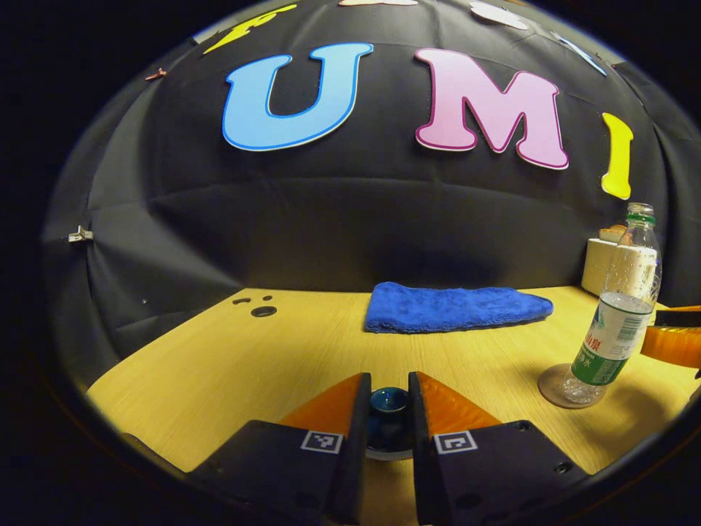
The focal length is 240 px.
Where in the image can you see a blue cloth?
(454,307)

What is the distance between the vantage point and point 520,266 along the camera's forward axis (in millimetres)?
413

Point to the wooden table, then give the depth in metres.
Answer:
[231,364], 0.258 metres

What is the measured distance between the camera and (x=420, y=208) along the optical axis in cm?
40.0

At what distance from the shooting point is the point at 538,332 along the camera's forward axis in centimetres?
26.7

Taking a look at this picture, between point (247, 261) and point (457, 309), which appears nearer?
point (457, 309)

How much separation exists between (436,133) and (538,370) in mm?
447

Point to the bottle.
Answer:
[614, 321]

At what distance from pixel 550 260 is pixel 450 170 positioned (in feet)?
1.126

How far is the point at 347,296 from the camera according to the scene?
1.763ft

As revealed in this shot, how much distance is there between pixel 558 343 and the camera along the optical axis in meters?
0.218

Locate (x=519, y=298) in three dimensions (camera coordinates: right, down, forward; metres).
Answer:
(0.314, 0.077, 0.345)

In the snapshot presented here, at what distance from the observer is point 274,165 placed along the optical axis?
39.7 cm

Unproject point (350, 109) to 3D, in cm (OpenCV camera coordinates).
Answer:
(-1.3, -31.6, 33.4)

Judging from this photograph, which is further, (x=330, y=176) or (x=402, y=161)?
(x=330, y=176)

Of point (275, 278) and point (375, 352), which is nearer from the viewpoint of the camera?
point (375, 352)

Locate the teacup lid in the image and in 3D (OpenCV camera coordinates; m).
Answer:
[389,402], at (0.020, 0.097, 0.116)

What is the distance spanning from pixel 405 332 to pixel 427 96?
1.589 ft

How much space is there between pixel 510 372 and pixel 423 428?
8.23 inches

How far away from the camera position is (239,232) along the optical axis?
0.481 m

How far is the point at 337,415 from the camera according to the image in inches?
3.66
